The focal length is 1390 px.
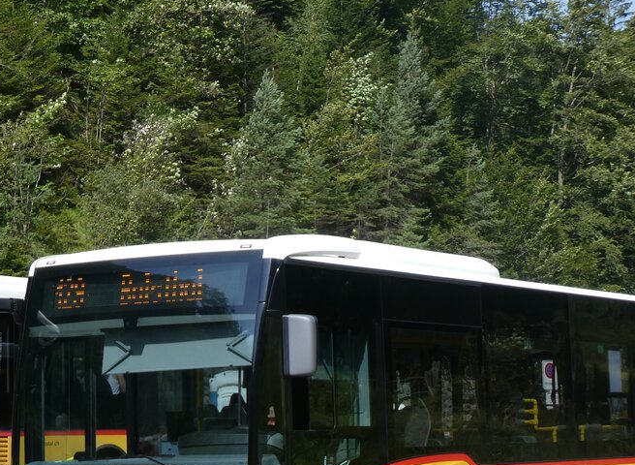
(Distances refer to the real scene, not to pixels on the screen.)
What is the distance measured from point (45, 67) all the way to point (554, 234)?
2439cm

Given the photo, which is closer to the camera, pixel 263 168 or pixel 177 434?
pixel 177 434

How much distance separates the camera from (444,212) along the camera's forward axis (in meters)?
62.4

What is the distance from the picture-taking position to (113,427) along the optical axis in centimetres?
1054

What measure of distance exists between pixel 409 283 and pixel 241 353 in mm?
2285

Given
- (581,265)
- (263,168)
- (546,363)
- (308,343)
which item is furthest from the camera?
(581,265)

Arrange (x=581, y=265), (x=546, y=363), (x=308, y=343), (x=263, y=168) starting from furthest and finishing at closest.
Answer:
(x=581, y=265) > (x=263, y=168) > (x=546, y=363) > (x=308, y=343)

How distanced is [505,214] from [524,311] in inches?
1928

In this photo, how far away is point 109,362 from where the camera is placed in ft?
35.0

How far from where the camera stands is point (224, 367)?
10.2m

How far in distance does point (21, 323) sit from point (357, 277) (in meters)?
3.04

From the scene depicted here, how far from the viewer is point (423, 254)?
40.0 ft

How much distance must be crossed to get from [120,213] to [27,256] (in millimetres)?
3483

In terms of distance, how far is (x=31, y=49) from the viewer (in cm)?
5178

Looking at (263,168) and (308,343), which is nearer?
(308,343)

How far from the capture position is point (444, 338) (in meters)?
12.2

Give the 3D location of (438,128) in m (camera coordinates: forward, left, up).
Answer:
(62.54, -5.42, 4.67)

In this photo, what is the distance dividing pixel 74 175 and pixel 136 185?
9615mm

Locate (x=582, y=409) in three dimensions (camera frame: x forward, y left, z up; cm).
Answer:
(1414, -272, -181)

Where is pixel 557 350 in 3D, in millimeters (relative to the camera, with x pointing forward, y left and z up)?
(13859, -2403, -1179)

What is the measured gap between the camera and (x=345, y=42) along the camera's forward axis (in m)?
73.4

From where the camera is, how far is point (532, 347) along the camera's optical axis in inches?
531

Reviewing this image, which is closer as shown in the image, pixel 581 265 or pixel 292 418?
pixel 292 418
